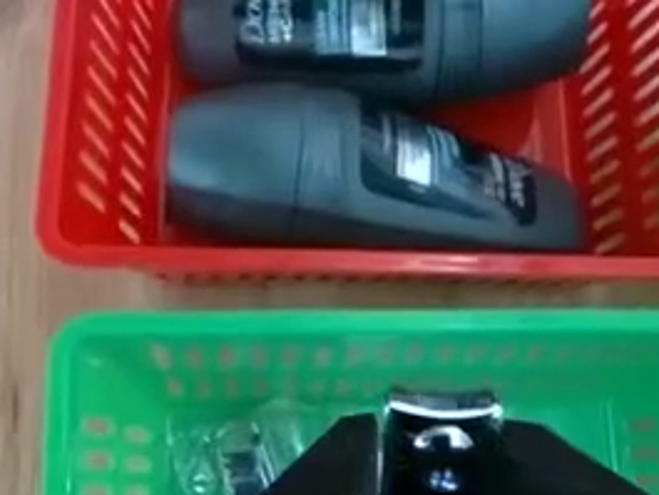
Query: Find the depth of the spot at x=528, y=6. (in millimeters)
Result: about 208 mm
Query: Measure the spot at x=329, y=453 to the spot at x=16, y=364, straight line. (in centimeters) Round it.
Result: about 15 cm
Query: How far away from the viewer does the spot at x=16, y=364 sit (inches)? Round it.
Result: about 8 in
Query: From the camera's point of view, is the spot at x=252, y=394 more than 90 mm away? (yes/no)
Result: yes
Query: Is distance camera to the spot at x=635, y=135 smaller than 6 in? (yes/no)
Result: no
